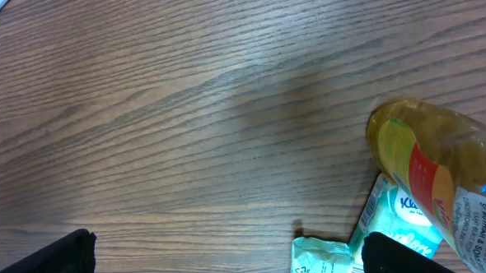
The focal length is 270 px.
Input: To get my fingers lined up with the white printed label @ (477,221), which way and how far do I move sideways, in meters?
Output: 0.081 meters to the right.
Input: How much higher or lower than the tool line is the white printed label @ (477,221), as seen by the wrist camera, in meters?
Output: 0.012 meters up.
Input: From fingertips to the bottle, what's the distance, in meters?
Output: About 0.098 meters.
